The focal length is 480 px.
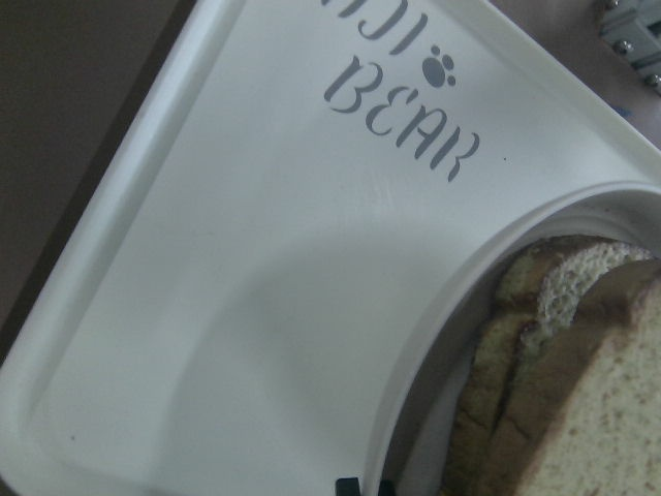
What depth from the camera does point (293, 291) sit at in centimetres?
21.1

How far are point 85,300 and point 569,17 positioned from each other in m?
0.29

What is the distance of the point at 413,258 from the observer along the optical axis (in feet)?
0.77

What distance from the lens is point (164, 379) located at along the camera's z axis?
18.9 centimetres

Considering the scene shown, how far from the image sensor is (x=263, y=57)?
0.21 metres

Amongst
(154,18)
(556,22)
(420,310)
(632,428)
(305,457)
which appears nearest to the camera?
(632,428)

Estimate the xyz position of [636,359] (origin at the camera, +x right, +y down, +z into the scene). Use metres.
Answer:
(0.088, 0.031, 0.137)

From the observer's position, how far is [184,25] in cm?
19.4

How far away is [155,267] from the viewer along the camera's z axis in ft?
0.62

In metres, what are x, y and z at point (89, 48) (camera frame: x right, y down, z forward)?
(-0.091, -0.076, 0.181)

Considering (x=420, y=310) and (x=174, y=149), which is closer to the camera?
(x=174, y=149)

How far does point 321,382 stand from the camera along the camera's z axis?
215 mm

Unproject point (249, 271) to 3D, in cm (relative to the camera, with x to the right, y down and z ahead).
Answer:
(-3.5, 0.9, 20.4)

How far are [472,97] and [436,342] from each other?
0.14m

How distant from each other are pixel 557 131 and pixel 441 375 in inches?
6.93

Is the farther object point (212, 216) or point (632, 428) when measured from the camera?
point (212, 216)

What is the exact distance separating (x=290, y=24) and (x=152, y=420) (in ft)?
0.57

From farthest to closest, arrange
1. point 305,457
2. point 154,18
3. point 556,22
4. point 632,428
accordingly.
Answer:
1. point 556,22
2. point 305,457
3. point 154,18
4. point 632,428

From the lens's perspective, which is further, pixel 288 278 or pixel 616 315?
pixel 288 278

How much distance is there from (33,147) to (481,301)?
0.17 metres

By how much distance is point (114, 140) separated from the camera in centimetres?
18.4

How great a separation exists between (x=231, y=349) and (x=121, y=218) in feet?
0.22

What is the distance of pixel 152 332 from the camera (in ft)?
0.62
